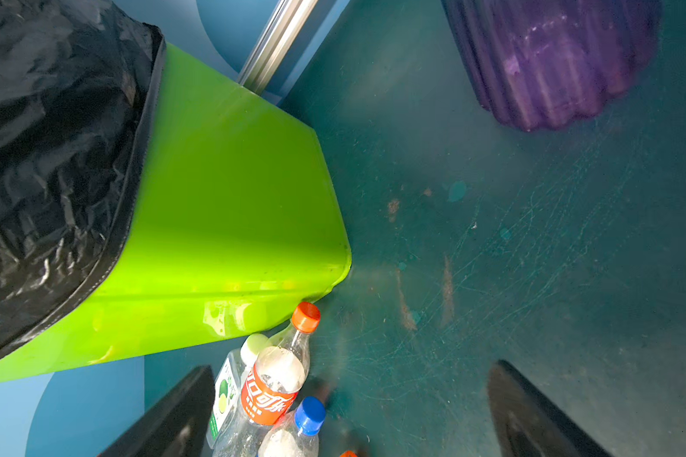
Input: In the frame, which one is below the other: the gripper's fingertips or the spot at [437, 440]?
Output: The spot at [437, 440].
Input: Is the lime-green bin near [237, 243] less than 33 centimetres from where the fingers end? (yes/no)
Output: Yes.
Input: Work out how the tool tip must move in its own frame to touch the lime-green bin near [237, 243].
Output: 8.1 centimetres left, 3.8 centimetres down and 13.7 centimetres forward.
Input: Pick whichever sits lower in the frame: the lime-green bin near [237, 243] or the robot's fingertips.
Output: The robot's fingertips.
